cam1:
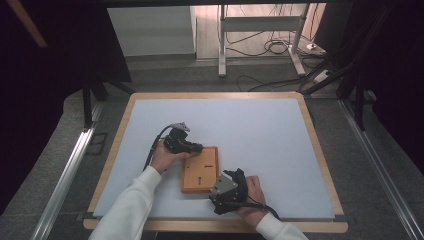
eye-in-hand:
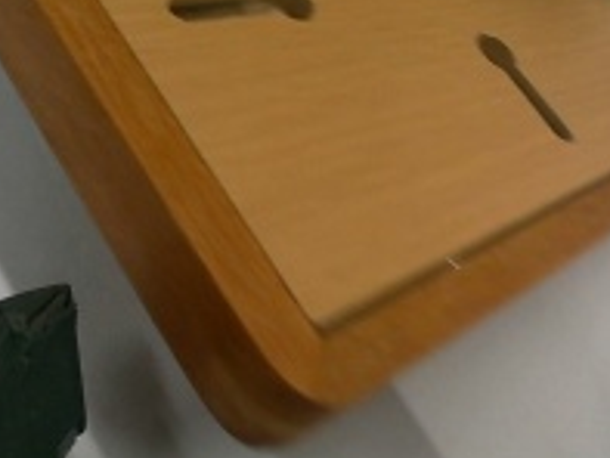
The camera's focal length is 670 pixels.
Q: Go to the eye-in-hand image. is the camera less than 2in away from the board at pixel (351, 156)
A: No.
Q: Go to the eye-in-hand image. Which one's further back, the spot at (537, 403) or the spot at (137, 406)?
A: The spot at (537, 403).
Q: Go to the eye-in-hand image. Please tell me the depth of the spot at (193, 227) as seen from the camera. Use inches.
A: Around 3.2in.
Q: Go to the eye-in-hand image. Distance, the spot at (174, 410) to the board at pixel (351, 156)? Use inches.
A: Around 2.0in.
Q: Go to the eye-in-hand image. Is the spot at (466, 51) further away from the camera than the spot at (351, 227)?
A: Yes.
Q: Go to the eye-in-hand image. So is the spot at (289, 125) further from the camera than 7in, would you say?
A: No.
